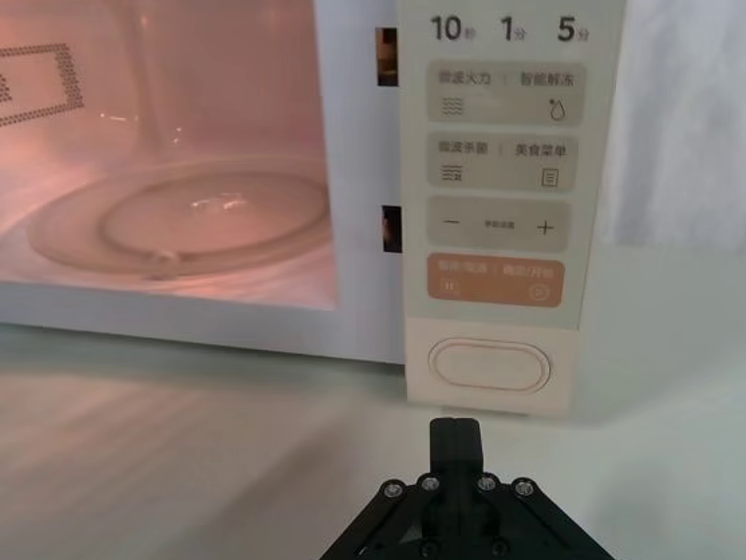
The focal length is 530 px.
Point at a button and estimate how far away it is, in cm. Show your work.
Location: (489, 365)
Endpoints: (430, 361), (550, 369)
Apparent size = √((550 - 430)² + (369 - 361)²) = 120 px
Actual size ≈ 5.7 cm
Depth = focal length × actual size / apparent size = 530 × 5.7 / 120 = 25.2 cm
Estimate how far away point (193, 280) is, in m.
0.308
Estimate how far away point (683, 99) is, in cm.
47.9
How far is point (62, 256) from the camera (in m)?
0.330
